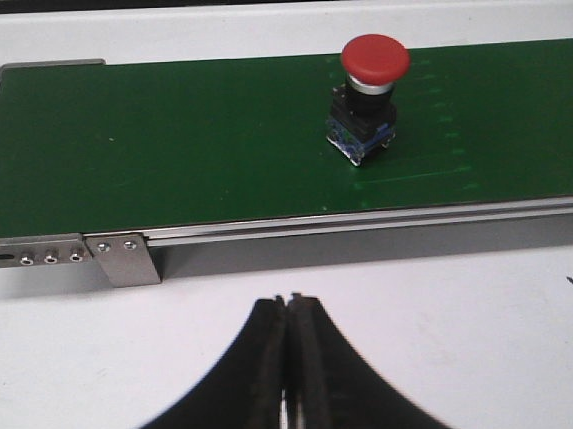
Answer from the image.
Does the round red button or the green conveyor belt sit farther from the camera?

the green conveyor belt

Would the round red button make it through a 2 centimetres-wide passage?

no

